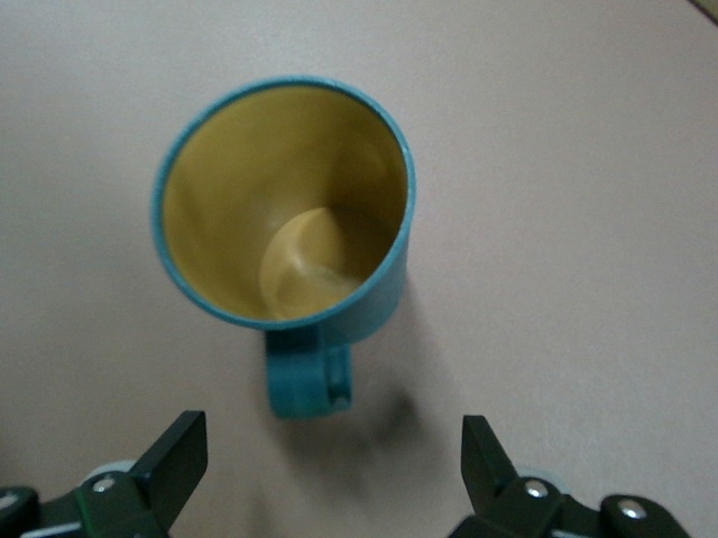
<question>Which side of the fingers is the teal mug at pixel 283,198 on, and how far over?</question>
<answer>Left 2.7 centimetres</answer>
<question>What is the forward (approach-axis) distance from the jaw tips to the teal mug at pixel 283,198?</question>
<answer>4.9 centimetres</answer>
<question>Camera frame question: should the TCP go up or down to point at the teal mug at pixel 283,198?</question>
<answer>Up</answer>
